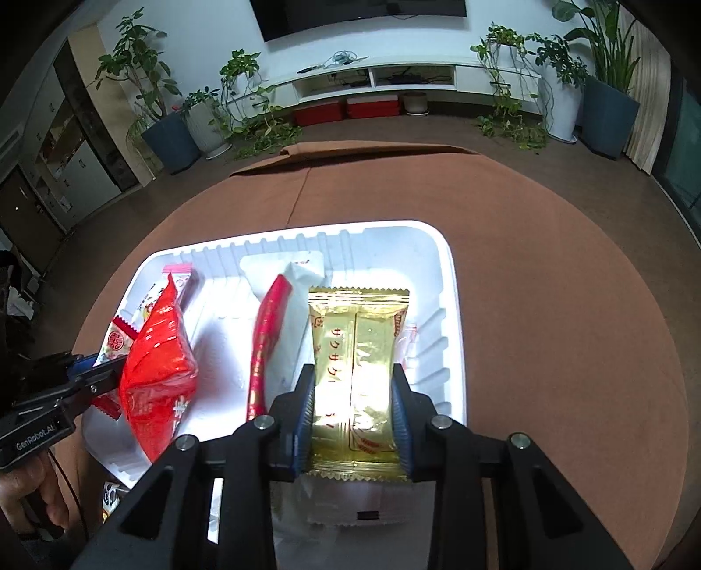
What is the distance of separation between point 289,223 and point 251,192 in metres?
0.103

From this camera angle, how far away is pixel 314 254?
6.89 inches

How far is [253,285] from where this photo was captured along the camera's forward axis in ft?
0.530

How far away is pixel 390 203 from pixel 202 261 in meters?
0.170

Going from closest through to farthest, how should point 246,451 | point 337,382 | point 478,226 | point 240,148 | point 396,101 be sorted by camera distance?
point 246,451
point 337,382
point 478,226
point 396,101
point 240,148

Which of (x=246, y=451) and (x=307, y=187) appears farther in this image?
(x=307, y=187)

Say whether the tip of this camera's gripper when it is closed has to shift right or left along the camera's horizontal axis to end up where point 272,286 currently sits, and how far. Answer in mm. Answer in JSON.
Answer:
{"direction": "left", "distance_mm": 45}

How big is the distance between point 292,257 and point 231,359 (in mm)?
80

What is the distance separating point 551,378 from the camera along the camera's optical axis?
121 millimetres

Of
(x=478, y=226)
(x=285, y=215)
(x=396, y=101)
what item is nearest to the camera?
(x=478, y=226)

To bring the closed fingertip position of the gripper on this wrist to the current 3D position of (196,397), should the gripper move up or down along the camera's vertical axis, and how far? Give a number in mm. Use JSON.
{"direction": "down", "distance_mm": 28}

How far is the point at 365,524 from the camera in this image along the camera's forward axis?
9.9cm

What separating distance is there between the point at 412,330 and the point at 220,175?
1843 millimetres

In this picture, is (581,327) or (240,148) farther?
(240,148)

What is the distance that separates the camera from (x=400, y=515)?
3.93 inches

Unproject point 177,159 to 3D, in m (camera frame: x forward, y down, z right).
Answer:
(1.680, -1.222, -1.475)

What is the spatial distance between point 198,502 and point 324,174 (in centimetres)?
30.1

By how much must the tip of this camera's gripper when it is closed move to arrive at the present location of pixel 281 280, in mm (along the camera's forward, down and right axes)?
(20, -50, -41)

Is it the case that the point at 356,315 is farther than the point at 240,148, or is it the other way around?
the point at 240,148

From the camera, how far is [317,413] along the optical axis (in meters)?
0.096

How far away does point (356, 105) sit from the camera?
1429mm

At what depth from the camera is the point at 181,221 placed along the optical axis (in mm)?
296

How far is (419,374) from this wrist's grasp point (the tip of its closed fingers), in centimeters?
3.4

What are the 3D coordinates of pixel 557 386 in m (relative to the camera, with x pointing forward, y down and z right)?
(0.118, 0.048, 0.120)

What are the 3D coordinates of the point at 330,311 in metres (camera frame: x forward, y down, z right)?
(0.119, 0.003, -0.010)

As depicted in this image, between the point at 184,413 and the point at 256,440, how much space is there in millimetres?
130

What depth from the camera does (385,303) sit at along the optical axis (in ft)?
0.397
